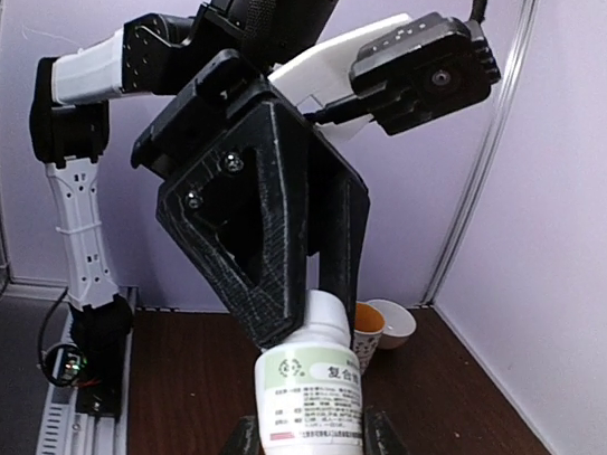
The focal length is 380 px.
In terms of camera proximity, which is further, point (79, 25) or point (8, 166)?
point (8, 166)

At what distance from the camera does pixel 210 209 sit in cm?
13.6

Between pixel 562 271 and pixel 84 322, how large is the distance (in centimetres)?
81.0

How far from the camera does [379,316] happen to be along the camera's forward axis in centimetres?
63.2

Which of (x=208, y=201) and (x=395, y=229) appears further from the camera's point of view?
(x=395, y=229)

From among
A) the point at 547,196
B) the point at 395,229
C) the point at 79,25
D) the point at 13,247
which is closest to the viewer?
the point at 79,25

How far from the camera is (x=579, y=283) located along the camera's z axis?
569 mm

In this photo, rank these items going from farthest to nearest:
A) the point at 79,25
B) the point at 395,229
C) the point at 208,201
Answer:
the point at 395,229
the point at 79,25
the point at 208,201

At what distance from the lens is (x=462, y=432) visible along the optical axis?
0.56m

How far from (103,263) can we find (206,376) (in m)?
0.26

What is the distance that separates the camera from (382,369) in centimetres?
68.3

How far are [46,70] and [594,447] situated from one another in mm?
1004

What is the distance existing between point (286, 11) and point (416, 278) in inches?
33.72

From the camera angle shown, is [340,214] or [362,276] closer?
[340,214]

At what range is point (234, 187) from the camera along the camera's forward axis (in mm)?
133

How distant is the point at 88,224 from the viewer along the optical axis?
1.401 feet

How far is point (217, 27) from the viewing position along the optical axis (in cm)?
21.2

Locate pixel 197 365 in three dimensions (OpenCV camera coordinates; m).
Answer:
(-0.180, 0.232, 0.596)

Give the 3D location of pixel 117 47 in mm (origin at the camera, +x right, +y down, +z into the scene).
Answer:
(-152, -147, 260)

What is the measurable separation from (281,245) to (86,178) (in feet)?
1.34

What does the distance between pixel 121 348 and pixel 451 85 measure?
63.8cm

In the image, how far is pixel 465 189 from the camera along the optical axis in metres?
0.85

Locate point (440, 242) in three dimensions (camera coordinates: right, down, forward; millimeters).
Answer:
(345, 36, 911)
